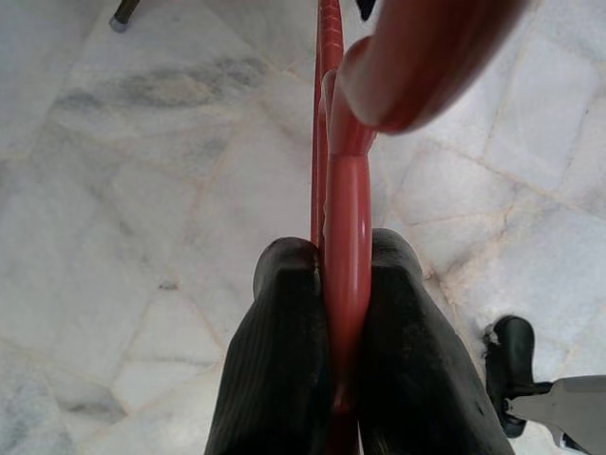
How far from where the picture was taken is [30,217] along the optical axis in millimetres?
682

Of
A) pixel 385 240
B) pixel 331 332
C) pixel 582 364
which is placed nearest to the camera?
pixel 331 332

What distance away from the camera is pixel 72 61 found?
0.693 metres

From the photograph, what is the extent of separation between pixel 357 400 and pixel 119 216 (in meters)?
0.697

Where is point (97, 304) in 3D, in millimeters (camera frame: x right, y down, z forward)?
(-357, 134, 669)

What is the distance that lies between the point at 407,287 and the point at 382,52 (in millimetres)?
41

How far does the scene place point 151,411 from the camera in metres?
0.661

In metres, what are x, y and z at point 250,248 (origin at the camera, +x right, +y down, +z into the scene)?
(-0.091, 0.036, 0.665)

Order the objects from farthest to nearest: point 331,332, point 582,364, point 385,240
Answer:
point 582,364 > point 385,240 > point 331,332

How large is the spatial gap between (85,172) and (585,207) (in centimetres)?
88.0

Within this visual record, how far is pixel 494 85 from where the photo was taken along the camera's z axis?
0.669 meters

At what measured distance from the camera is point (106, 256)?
26.44 inches

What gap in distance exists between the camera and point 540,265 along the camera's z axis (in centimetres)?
65.2

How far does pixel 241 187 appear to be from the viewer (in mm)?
670

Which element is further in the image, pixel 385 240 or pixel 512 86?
pixel 512 86

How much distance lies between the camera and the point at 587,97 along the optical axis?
66.8cm

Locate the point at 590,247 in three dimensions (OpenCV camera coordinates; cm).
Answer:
(49.5, 3.4, 65.4)

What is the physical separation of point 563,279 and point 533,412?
23.9cm

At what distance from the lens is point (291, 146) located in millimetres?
670

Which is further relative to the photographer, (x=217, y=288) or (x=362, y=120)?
(x=217, y=288)

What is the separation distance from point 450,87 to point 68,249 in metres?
0.753

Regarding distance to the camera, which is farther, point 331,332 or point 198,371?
point 198,371

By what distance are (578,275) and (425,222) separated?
0.280 m
